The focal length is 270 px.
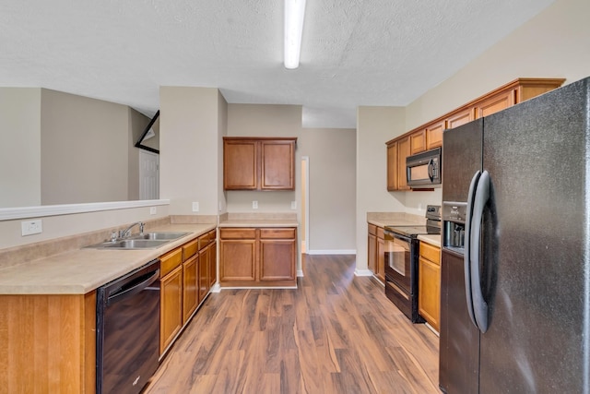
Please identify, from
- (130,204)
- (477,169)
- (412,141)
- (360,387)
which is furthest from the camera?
(412,141)

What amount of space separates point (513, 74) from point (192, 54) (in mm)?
3044

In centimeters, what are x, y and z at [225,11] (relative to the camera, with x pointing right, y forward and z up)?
(-55, 211, 147)

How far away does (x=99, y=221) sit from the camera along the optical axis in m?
2.28

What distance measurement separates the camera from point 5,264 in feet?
4.92

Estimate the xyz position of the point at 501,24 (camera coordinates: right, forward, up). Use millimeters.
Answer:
(1729, 2217, 1441)

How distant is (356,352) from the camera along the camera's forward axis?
7.39 ft

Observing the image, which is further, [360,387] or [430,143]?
[430,143]

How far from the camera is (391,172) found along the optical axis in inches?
162

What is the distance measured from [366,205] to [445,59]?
88.2 inches

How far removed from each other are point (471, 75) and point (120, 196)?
5258 millimetres

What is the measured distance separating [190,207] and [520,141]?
3.45 metres

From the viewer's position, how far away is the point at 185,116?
3.57 metres

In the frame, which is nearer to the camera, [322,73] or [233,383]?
[233,383]

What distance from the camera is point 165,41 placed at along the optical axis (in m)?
2.52

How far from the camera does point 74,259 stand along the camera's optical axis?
5.59ft

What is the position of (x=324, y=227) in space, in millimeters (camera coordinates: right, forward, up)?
(654, 5793, -664)

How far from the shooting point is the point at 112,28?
2.32 meters

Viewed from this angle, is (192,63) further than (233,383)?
Yes

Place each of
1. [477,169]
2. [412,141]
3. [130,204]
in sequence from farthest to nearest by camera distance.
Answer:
[412,141]
[130,204]
[477,169]

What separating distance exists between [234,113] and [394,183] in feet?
8.82

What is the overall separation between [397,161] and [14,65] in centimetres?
482

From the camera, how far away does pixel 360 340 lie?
7.95ft
